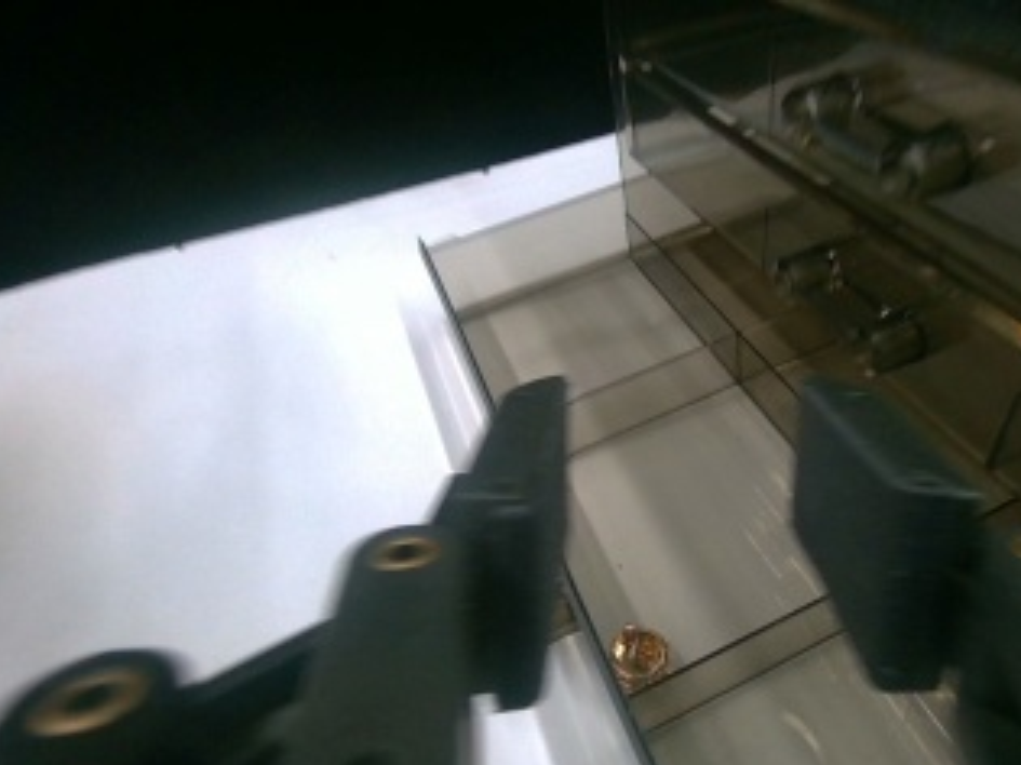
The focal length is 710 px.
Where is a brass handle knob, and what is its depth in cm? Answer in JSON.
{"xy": [636, 649], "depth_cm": 14.0}
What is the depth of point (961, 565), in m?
0.07
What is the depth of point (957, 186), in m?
0.11
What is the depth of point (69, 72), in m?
0.29
